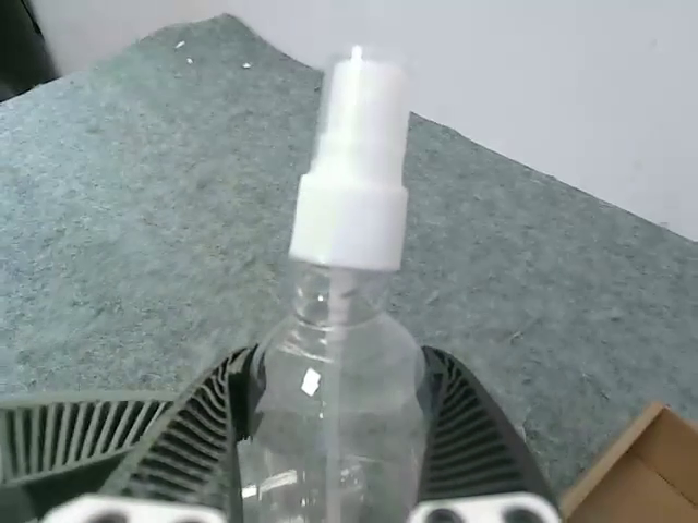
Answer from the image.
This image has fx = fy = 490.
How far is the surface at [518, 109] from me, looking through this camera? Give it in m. around 0.405 m
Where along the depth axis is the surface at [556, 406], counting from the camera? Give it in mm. around 293 mm
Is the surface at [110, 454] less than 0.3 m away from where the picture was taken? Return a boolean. true
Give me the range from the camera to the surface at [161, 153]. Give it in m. around 0.430 m
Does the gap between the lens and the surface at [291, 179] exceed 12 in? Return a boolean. true
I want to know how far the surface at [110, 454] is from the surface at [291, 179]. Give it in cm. around 30.6 cm
